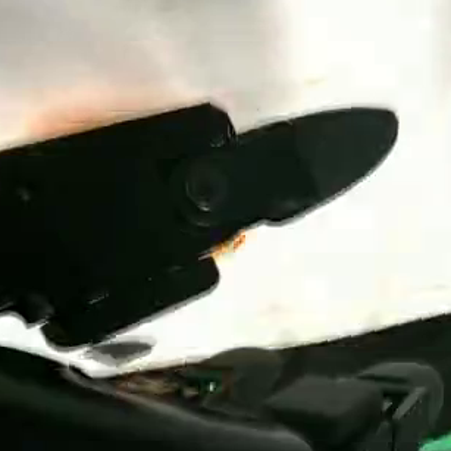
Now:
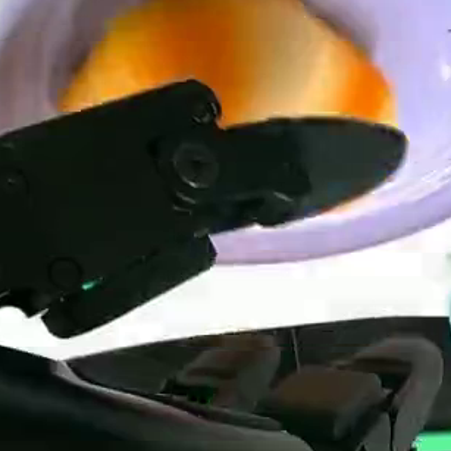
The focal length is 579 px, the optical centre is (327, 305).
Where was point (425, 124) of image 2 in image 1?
out of view
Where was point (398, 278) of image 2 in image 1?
out of view
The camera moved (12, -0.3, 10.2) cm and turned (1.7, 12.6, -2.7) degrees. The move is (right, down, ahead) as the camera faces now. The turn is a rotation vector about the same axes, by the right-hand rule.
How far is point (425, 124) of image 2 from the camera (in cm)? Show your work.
In image 1: out of view, so can't triangulate
Depth by eye ≈ 23.2 cm
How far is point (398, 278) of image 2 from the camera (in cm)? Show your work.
In image 1: out of view, so can't triangulate
Depth by eye ≈ 43.3 cm
